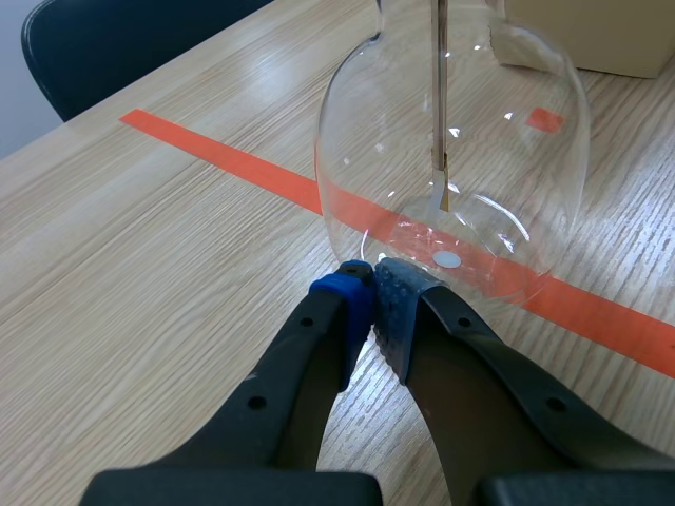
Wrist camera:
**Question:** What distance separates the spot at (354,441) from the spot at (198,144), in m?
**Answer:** Best guess: 0.243 m.

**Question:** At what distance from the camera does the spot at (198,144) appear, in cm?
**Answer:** The spot at (198,144) sits about 30.3 cm away.

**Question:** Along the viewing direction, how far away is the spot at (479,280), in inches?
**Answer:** Somewhere near 6.8 in.

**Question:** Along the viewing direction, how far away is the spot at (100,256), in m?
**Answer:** Around 0.242 m.

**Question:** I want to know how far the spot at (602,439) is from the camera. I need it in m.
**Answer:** Roughly 0.060 m from the viewpoint.

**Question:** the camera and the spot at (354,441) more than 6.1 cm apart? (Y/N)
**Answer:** Y

